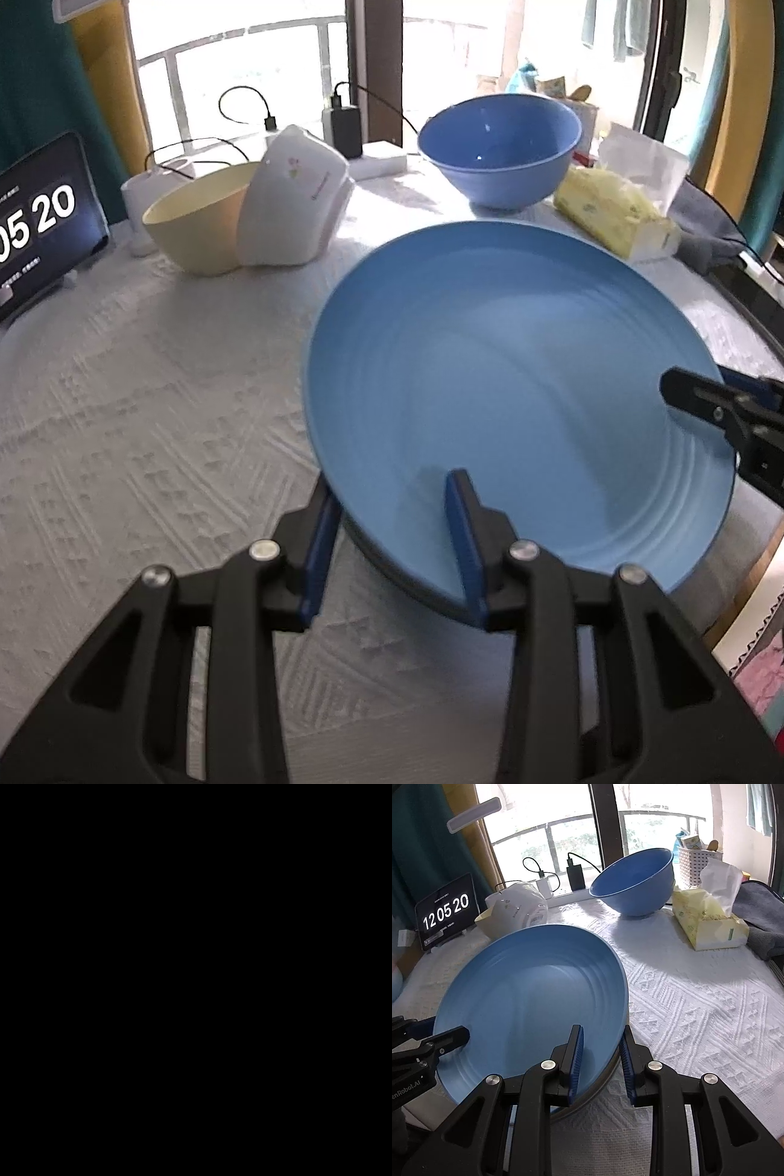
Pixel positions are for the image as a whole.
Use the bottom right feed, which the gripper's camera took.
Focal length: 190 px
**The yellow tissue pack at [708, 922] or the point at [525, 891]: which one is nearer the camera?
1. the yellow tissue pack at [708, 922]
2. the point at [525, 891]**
1.

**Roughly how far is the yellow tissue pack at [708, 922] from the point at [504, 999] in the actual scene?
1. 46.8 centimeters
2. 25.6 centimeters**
2.

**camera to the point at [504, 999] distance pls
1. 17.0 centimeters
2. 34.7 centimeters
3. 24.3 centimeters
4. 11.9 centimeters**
1.

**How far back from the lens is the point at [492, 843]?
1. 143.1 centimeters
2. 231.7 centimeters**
1.

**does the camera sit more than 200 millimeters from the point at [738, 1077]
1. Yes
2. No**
2.

